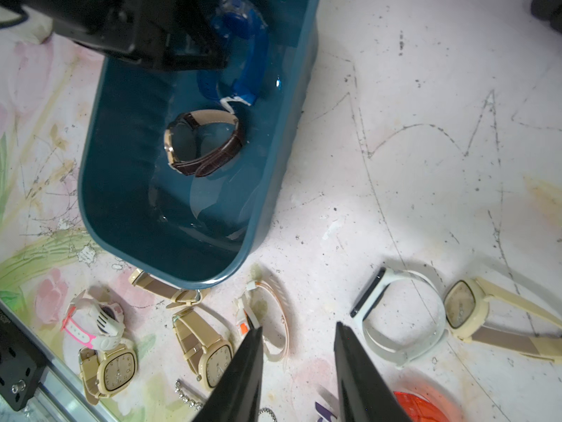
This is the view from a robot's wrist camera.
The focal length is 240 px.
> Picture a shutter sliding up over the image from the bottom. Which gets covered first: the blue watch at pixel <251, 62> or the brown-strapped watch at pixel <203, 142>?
The brown-strapped watch.
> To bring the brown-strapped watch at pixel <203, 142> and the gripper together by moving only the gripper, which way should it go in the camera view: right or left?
Left.
